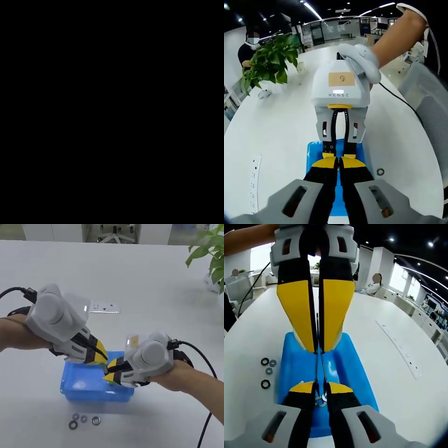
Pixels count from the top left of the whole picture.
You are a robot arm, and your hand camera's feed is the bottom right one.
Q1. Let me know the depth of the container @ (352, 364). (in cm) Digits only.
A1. 16.6

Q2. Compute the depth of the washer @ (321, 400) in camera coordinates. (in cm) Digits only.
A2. 13.3

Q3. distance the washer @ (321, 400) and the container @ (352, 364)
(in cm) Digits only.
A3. 8.0

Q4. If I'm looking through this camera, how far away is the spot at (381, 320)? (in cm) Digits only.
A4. 43.9

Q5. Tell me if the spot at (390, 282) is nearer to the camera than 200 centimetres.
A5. Nope.

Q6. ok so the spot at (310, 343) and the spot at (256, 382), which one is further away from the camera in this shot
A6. spot at (256, 382)

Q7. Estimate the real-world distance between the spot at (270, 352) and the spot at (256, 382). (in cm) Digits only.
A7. 7.7

